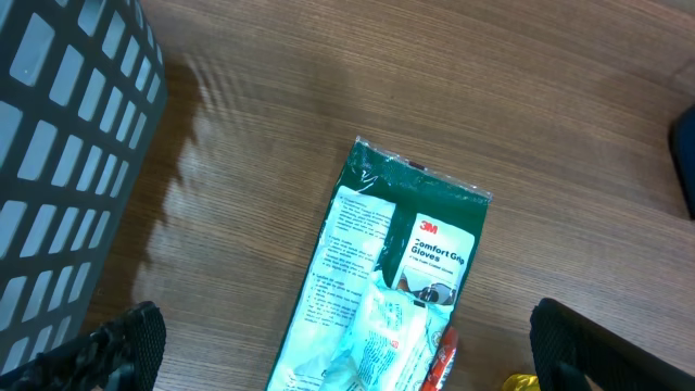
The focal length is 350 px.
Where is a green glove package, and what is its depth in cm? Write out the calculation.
Pixel: (404, 221)
Opposite edges: (311, 262), (452, 310)
Span in pixels = sqrt((452 - 311)**2 + (310 - 262)**2) = 149 px
True span ~ 12.5 cm
Depth = focal length * true span / span in pixels = 350 * 12.5 / 149 = 29.4 cm
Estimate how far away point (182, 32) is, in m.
0.32
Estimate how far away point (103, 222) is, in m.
0.24
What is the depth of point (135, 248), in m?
0.29
